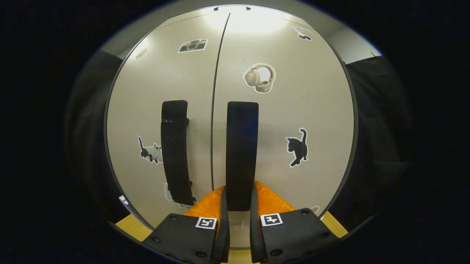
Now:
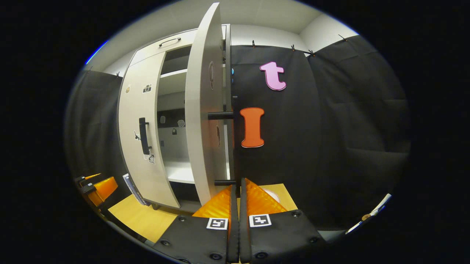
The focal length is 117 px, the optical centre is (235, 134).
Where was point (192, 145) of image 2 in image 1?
moved
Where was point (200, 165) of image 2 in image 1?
moved
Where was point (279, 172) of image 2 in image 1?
hidden
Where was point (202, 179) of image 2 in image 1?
moved
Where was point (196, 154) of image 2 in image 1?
moved
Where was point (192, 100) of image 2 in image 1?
moved
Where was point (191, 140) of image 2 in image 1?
moved
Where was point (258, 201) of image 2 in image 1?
on the gripper
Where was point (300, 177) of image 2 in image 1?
hidden
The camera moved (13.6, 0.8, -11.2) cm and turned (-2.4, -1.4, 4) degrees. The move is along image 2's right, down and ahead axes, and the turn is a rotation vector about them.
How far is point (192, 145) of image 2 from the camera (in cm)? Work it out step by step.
Same point in image 1: it moved, so can't triangulate
Depth by eye ≈ 9.6 cm
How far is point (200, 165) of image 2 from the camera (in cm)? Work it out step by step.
Same point in image 1: it moved, so can't triangulate
Depth by eye ≈ 9.8 cm
